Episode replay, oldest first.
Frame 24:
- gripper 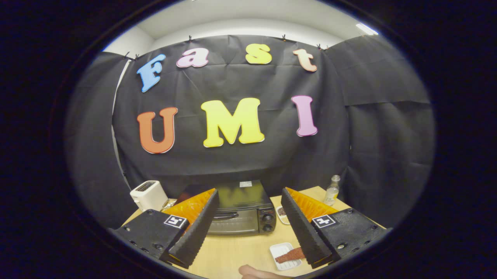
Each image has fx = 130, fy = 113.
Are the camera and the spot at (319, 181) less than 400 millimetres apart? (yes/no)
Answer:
No
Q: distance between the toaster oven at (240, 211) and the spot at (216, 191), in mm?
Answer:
The direct distance between the toaster oven at (240, 211) and the spot at (216, 191) works out to 235 millimetres.
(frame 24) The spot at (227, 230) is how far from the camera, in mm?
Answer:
The distance between the lens and the spot at (227, 230) is 332 millimetres.
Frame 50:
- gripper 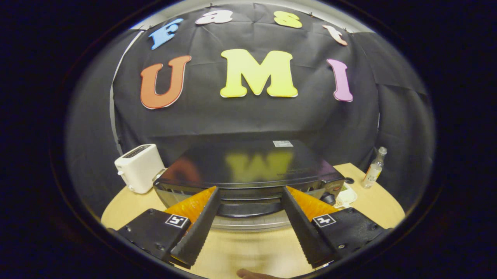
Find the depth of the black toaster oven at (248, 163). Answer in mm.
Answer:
From where the picture was taken, the black toaster oven at (248, 163) is about 228 millimetres away.
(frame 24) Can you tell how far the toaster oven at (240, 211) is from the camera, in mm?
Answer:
The distance between the lens and the toaster oven at (240, 211) is 305 millimetres.
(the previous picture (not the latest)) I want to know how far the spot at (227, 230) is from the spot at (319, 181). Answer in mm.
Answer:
The spot at (227, 230) and the spot at (319, 181) sit about 764 millimetres from each other.
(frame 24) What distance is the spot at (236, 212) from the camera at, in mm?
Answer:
The distance between the lens and the spot at (236, 212) is 302 millimetres.
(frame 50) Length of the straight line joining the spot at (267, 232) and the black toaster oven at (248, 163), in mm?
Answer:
The segment joining the spot at (267, 232) and the black toaster oven at (248, 163) has a length of 218 millimetres.
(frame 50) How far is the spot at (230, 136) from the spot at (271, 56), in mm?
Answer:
Taking depth into account, the spot at (230, 136) and the spot at (271, 56) are 494 millimetres apart.
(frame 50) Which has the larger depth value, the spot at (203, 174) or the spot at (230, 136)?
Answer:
Comparing the spot at (230, 136) and the spot at (203, 174), the more distant object is the spot at (230, 136).
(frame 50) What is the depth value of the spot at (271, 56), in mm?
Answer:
The distance between the lens and the spot at (271, 56) is 462 millimetres.
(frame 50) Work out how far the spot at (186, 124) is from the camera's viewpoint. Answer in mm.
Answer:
Measured from the camera, the spot at (186, 124) is 496 millimetres away.
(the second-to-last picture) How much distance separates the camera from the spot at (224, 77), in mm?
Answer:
Measured from the camera, the spot at (224, 77) is 682 millimetres away.
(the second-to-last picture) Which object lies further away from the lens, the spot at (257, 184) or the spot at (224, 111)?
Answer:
Measured from the camera, the farther of the spot at (257, 184) and the spot at (224, 111) is the spot at (224, 111).
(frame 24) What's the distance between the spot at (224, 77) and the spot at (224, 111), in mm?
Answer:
The spot at (224, 77) and the spot at (224, 111) sit about 274 millimetres from each other.
